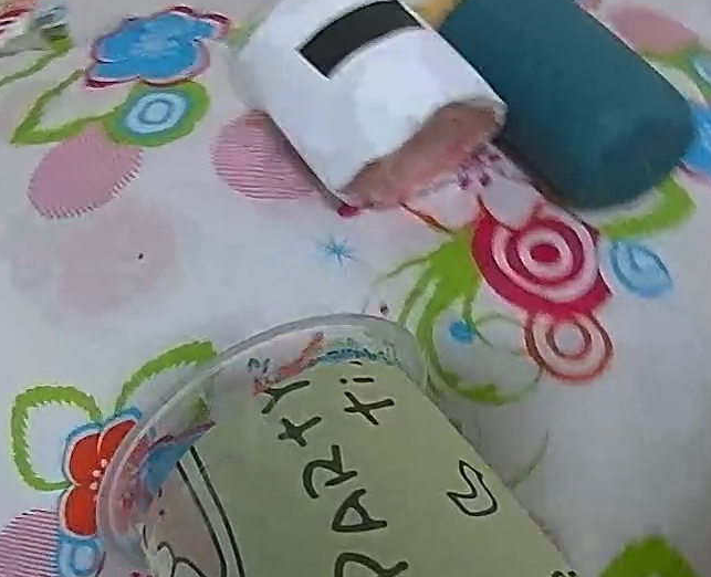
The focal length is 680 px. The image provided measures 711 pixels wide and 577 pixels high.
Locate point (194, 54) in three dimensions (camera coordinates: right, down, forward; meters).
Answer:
(-0.082, -0.124, 0.331)

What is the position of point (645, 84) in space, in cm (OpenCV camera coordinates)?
(10.3, -8.1, 23.0)

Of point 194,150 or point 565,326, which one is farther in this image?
point 194,150

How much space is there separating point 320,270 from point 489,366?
0.068m

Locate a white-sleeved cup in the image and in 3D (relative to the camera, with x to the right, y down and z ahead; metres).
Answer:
(366, 77), at (0.003, -0.070, 0.216)

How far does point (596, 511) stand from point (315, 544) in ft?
0.412

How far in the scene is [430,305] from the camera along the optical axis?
23.0cm

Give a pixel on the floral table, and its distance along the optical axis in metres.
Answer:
(222,254), 0.248 metres

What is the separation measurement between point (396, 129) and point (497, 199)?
0.065m

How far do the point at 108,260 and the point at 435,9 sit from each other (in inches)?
6.50

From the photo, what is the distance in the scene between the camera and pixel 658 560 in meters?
0.175

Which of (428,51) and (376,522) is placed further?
(428,51)

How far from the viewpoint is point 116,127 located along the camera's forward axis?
0.299 metres

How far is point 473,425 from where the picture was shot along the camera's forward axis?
204 mm

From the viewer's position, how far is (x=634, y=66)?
23.6cm

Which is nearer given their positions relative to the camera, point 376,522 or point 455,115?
point 376,522

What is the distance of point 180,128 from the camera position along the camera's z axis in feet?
0.964

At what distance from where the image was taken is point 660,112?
22.3 cm

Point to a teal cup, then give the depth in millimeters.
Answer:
(563, 90), 231 millimeters

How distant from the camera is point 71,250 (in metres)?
0.256
